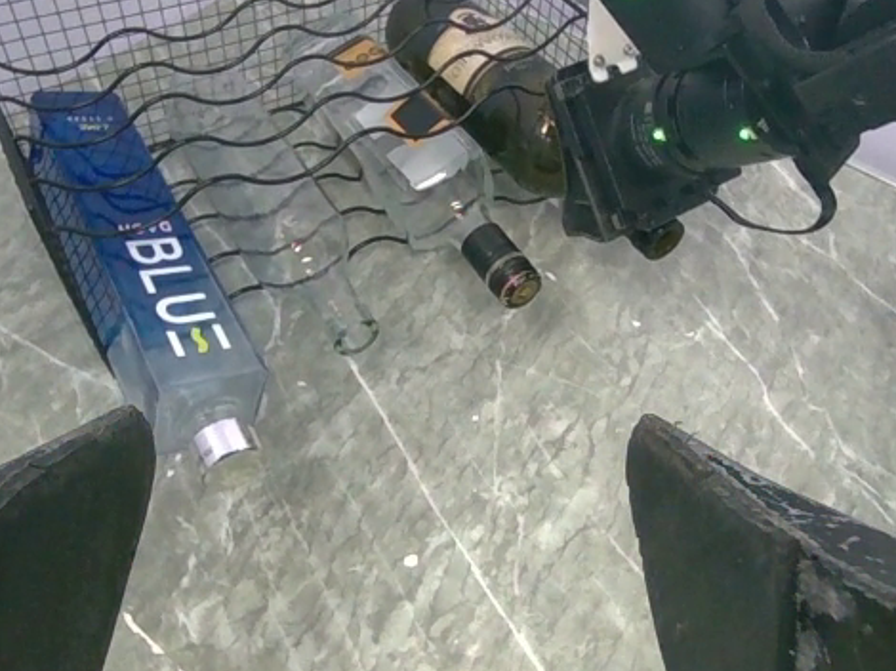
[request] If the arm carries something sideways from the black cap @ column 504, row 269 to the bottle @ column 183, row 359, which direction does it move across the picture, left or right?
[reply] left
[request] Going left to right through the image, is the black cap @ column 504, row 269 the first of the black cap @ column 504, row 269 and the bottle @ column 183, row 359 you would count?
[reply] no
